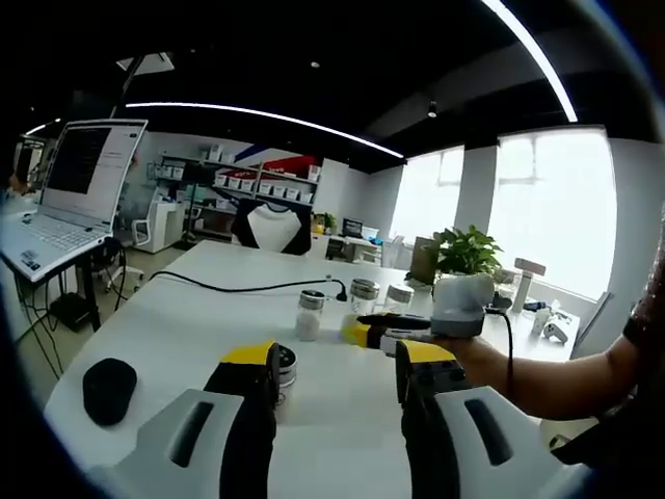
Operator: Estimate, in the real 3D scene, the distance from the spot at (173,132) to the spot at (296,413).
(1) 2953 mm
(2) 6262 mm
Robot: (2)
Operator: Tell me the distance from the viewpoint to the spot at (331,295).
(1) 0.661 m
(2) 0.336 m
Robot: (1)
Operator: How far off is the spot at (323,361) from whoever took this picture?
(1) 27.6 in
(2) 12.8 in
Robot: (2)
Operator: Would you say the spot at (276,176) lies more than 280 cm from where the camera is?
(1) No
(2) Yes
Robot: (2)
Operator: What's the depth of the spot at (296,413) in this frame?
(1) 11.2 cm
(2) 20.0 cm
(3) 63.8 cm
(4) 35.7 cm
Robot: (2)
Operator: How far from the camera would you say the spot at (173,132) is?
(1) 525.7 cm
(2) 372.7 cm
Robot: (2)
